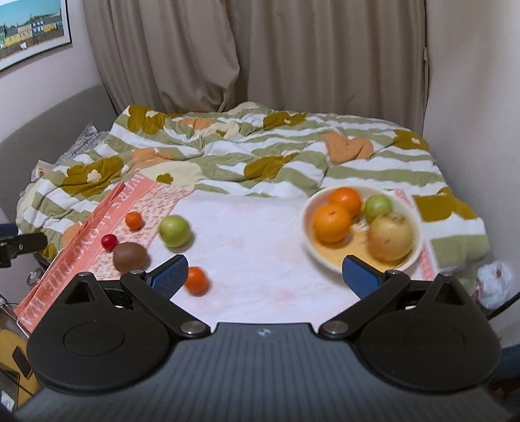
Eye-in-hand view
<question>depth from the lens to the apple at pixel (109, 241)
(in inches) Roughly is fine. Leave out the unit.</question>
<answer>15</answer>
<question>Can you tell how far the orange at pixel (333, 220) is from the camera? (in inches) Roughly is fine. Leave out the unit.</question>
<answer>13</answer>
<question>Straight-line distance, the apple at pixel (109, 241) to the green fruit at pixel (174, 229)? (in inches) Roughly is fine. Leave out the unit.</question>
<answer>6</answer>
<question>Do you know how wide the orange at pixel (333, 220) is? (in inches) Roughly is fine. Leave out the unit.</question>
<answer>2</answer>
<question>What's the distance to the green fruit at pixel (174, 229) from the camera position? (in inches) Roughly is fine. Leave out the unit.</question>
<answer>14</answer>
